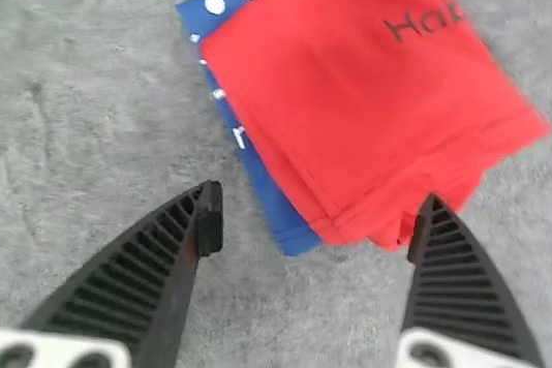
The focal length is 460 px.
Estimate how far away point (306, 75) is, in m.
0.257
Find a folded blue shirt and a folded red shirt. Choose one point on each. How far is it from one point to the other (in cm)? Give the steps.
Folded blue shirt: pixel (296, 226), depth: about 27.9 cm
Folded red shirt: pixel (372, 89), depth: about 25.7 cm
Difference in the image plane: about 9.0 cm
Depth difference = 27.9 - 25.7 = 2.2 cm
Total distance = sqrt(difference in the image plane^2 + depth difference^2) = sqrt(9.0^2 + 2.2^2) = 9.3 cm
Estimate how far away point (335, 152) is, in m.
0.258
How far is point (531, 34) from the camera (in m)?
0.331
